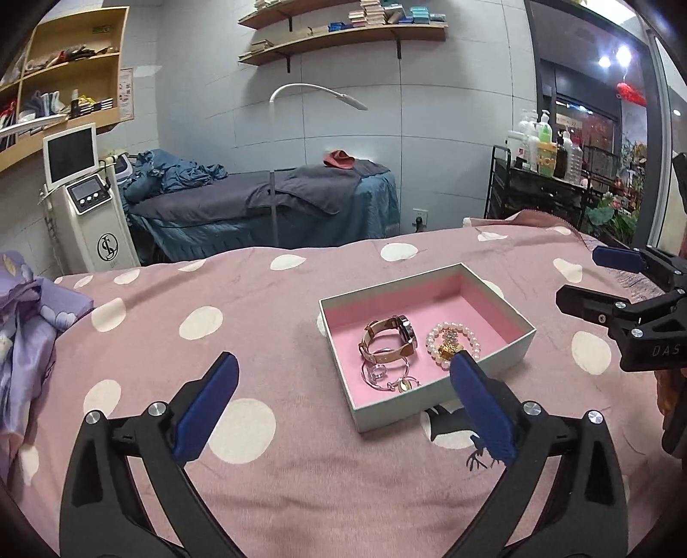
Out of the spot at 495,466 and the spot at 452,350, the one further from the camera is the spot at 452,350.
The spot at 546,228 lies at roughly 0.467 meters from the camera.
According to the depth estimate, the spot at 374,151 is 1.323 meters from the camera.
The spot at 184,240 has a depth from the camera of 1.144 meters.
